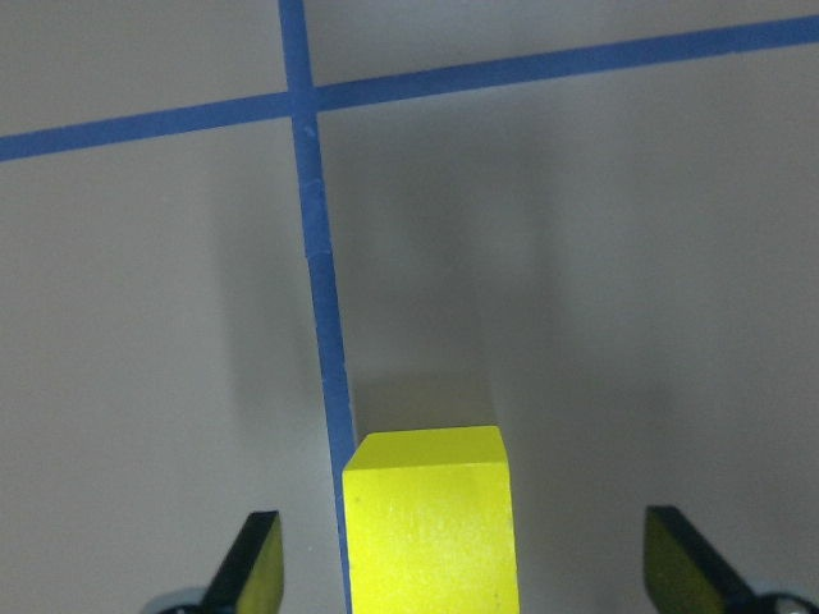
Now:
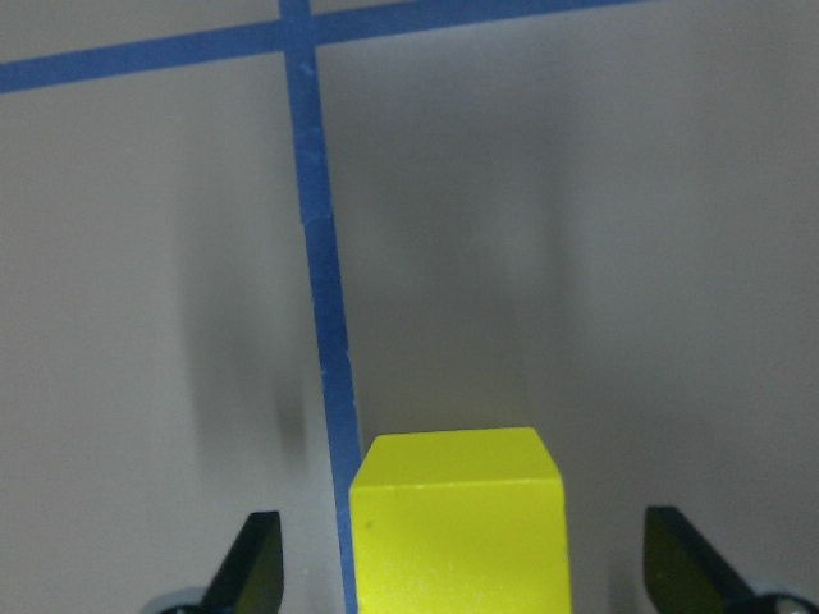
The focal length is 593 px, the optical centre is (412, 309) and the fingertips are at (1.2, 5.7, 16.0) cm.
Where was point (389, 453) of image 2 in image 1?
[377, 447]
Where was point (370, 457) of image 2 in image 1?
[361, 450]
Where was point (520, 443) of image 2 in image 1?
[485, 438]
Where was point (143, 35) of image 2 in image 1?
[175, 104]
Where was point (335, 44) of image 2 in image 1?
[334, 110]
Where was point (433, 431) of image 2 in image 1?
[416, 430]
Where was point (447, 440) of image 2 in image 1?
[426, 436]
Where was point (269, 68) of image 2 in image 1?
[278, 130]
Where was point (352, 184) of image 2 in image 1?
[348, 225]
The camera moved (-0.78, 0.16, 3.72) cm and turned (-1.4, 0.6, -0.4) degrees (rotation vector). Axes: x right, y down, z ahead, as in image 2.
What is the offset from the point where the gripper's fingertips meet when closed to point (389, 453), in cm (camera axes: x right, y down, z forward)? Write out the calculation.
Match in image 1: (377, 447)
Lens distortion: small
Without the rotation = (377, 447) rotated by (1.4, -0.6, 0.4) degrees = (370, 432)
Disparity in y = 432 - 453 = -21 px
Pixels from centre = 432 - 309 = 123 px
Depth = (focal length × move down - pixels from centre × move ahead) / disparity = (593 × 0.16 - 123 × 3.72) / (-21) = (94.88 - 457.56) / (-21) = -362.68 / (-21) = 17.3 cm
Right of the camera = (x - centre x) × depth / focal length = (389 - 412) × 17.3 / 593 = -0.7 cm
Down from the camera = (y - centre y) × depth / focal length = (453 - 309) × 17.3 / 593 = 4.2 cm
From the fingertips = (right, down, depth) - fingertips = (-0.7, 4.2, 17.3) - (1.2, 5.7, 16.0) = (-1.9, -1.5, 1.3) cm
Between the fingers? maybe
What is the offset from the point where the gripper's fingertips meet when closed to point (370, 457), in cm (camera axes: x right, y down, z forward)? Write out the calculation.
Match in image 1: (361, 450)
Lens distortion: small
Without the rotation = (361, 450) rotated by (1.4, -0.6, 0.4) degrees = (354, 435)
Disparity in y = 435 - 457 = -22 px
Pixels from centre = 435 - 309 = 126 px
Depth = (focal length × move down - pixels from centre × move ahead) / disparity = (593 × 0.16 - 126 × 3.72) / (-22) = (94.88 - 468.72) / (-22) = -373.84 / (-22) = 17.0 cm
Right of the camera = (x - centre x) × depth / focal length = (370 - 412) × 17.0 / 593 = -1.2 cm
Down from the camera = (y - centre y) × depth / focal length = (457 - 309) × 17.0 / 593 = 4.2 cm
From the fingertips = (right, down, depth) - fingertips = (-1.2, 4.2, 17.0) - (1.2, 5.7, 16.0) = (-2.4, -1.5, 1.0) cm
Between the fingers? maybe
